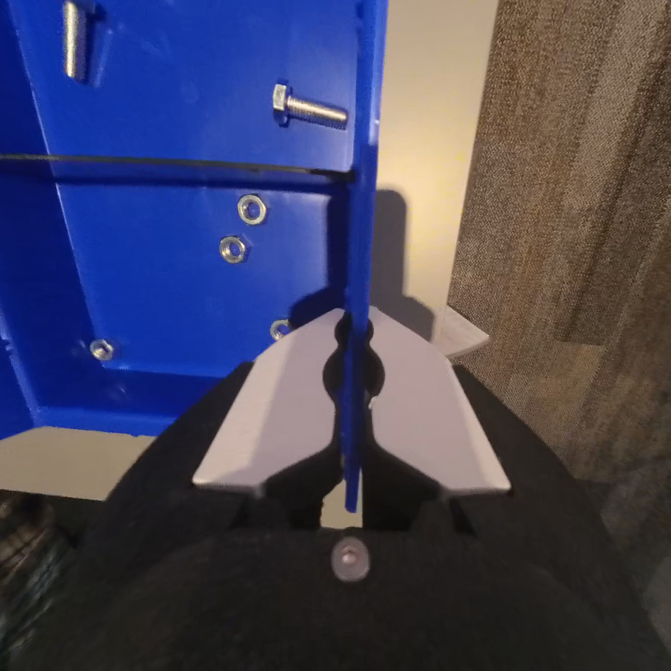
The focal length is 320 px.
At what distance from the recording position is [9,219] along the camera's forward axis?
18.4cm

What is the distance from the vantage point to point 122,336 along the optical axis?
23.3cm

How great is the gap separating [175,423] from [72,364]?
0.196 metres

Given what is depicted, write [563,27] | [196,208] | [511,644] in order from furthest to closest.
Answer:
[563,27]
[196,208]
[511,644]

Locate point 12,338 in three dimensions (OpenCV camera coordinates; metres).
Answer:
(-0.178, 0.002, 0.191)

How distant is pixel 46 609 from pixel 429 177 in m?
0.594

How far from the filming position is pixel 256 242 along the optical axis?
19.7 cm

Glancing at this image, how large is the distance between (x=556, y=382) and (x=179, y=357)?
110.3 centimetres

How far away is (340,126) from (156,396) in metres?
0.193

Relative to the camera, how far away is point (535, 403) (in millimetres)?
1010

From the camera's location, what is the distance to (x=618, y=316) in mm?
880

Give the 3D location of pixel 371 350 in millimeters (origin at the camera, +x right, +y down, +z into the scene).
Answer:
(12, 5, 101)

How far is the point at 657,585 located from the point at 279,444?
1952 mm

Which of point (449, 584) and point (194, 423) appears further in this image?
point (194, 423)

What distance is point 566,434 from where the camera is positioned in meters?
1.034

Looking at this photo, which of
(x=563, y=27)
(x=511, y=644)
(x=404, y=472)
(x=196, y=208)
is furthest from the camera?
(x=563, y=27)

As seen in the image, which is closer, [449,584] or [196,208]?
[449,584]

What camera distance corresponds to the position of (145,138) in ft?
0.612

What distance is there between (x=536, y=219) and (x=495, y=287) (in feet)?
0.656

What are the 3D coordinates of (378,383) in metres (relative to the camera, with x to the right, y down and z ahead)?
(0.013, 0.014, 0.094)

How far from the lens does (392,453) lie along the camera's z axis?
0.225 ft

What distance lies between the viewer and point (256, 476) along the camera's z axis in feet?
0.214
